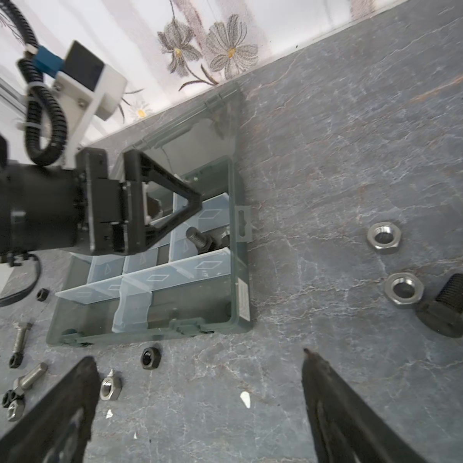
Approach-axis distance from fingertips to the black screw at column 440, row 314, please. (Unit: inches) 2.6 inches.
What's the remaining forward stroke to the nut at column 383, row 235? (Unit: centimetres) Estimated 14.1 centimetres.
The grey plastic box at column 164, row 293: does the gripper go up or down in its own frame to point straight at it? Go down.
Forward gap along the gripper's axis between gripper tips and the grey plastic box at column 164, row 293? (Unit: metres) Roughly 0.208 metres.
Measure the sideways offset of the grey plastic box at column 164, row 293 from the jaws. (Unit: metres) 0.042 metres left, approximately.
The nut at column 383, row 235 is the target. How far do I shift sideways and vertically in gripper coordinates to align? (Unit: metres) Aligning the claw with the nut at column 383, row 235 in gripper coordinates takes 0.168 metres right and 0.028 metres down.
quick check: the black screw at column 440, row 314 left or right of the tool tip I'm going with right.
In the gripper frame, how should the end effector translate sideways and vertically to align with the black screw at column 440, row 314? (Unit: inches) The gripper should go 6.4 inches right and 1.7 inches down.
